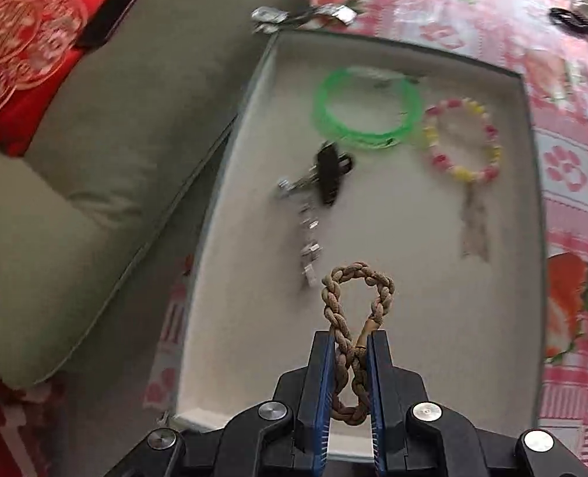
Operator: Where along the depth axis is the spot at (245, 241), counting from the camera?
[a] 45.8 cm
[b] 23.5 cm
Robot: [b]
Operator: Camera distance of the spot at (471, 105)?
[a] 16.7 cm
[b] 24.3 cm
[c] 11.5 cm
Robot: [b]
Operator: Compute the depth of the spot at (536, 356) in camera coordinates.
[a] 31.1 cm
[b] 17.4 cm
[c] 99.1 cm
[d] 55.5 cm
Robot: [b]
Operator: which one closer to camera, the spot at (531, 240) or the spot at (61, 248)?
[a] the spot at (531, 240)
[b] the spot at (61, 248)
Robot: [a]
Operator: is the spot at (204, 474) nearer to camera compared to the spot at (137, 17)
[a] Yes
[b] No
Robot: [a]
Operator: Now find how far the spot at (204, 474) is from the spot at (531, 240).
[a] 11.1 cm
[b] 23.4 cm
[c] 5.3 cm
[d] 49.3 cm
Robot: [b]
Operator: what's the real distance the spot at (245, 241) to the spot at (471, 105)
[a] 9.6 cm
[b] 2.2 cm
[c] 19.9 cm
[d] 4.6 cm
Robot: [c]
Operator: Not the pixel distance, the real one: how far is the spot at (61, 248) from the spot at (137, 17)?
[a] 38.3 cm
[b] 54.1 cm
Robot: [a]
